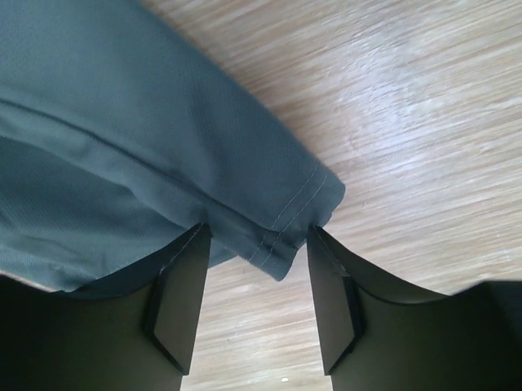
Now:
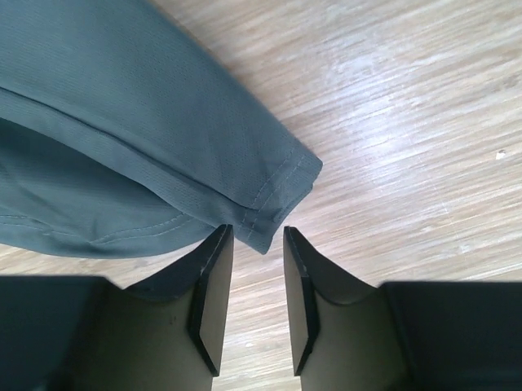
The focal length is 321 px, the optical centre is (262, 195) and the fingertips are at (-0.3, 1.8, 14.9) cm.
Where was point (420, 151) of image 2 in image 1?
[486, 197]
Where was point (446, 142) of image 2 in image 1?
[516, 188]
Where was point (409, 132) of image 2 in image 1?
[476, 177]
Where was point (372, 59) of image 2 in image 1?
[442, 102]
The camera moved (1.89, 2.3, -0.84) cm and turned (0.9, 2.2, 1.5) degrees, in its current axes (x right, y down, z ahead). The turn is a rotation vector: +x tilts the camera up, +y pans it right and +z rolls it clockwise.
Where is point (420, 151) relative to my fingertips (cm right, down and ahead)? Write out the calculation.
In image 1: (486, 197)
Lens distortion: small
Without the rotation = (486, 197) rotated by (-0.9, -2.2, -1.5) degrees = (468, 196)
Shift in x = 468 − 420 = 48 px
Pixels from centre = 468 − 262 = 206 px
Depth = (focal length × move right − pixels from centre × move ahead) / shift = (321 × 1.89 − 206 × (-0.84)) / 48 = (606.69 − (-173.04)) / 48 = 779.73 / 48 = 16.2 cm
Right of the camera = (x − centre x) × depth / focal length = (420 − 262) × 16.2 / 321 = 8.0 cm
Down from the camera = (y − centre y) × depth / focal length = (151 − 195) × 16.2 / 321 = -2.2 cm
From the fingertips = (right, down, depth) − fingertips = (8.0, -2.2, 16.2) − (-0.3, 1.8, 14.9) = (8.3, -4.0, 1.3) cm
Between the fingers? no
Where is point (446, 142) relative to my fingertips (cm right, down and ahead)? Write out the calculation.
In image 1: (516, 188)
Lens distortion: small
Without the rotation = (516, 188) rotated by (-0.9, -2.2, -1.5) degrees = (496, 187)
Shift in x = 496 − 446 = 50 px
Pixels from centre = 496 − 262 = 234 px
Depth = (focal length × move right − pixels from centre × move ahead) / shift = (321 × 1.89 − 234 × (-0.84)) / 50 = (606.69 − (-196.56)) / 50 = 803.25 / 50 = 16.1 cm
Right of the camera ≈ 9.4 cm
Down from the camera ≈ -2.7 cm
From the fingertips = (right, down, depth) − fingertips = (9.4, -2.7, 16.1) − (-0.3, 1.8, 14.9) = (9.7, -4.5, 1.2) cm
Between the fingers? no
